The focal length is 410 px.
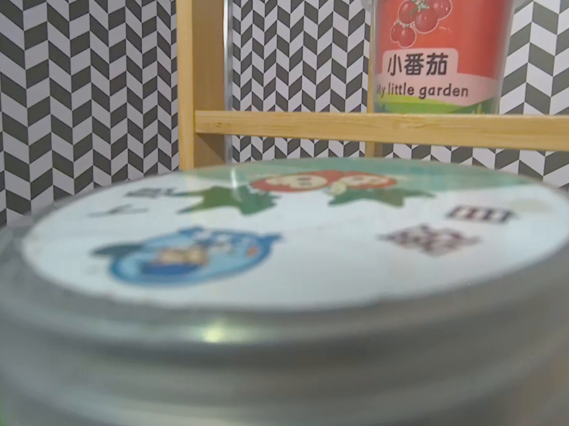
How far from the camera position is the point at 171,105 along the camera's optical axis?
635 mm

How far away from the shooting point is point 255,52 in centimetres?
61.5

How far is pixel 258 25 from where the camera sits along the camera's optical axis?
1.990 ft

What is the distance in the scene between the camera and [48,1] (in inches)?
18.16

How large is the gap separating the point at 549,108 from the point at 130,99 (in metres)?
0.523

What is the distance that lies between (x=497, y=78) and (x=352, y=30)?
38.9 centimetres

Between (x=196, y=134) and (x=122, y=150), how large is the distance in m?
0.462

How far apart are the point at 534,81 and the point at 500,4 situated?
1.089 ft

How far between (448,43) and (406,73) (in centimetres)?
1.7

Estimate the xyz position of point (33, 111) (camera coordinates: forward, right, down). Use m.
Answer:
(0.475, -0.295, -0.112)

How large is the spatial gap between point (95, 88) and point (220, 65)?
0.430m

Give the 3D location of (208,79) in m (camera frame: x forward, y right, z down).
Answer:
(0.169, -0.031, -0.053)

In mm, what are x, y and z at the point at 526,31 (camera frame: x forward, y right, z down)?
(418, 259, -183)

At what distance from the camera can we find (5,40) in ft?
1.428

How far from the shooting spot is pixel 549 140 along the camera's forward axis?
0.104m

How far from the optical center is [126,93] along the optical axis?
567mm

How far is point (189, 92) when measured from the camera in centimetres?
16.3

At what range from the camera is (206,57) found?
167 mm
